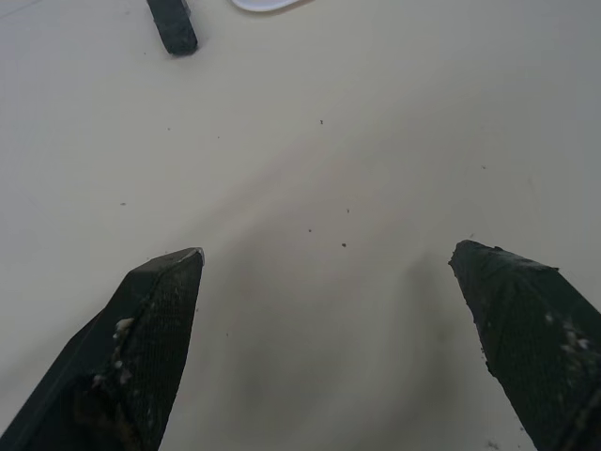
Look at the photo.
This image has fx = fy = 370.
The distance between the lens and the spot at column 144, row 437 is 6 centimetres.
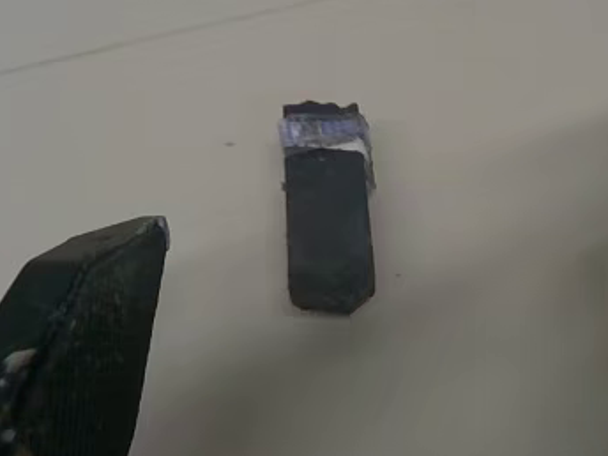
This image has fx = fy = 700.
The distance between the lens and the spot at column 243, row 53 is 17 centimetres.
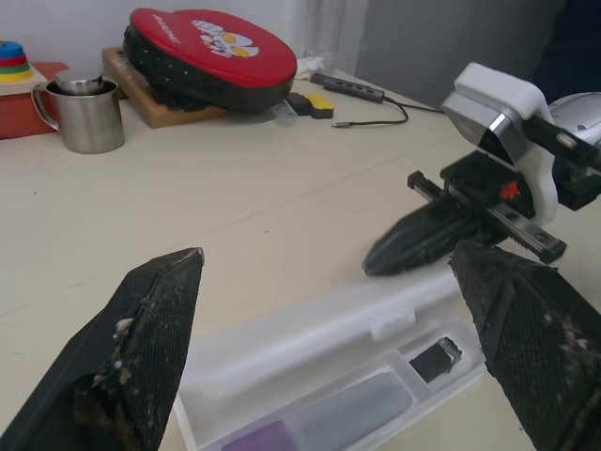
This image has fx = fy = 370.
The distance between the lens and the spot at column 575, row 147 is 15 centimetres.
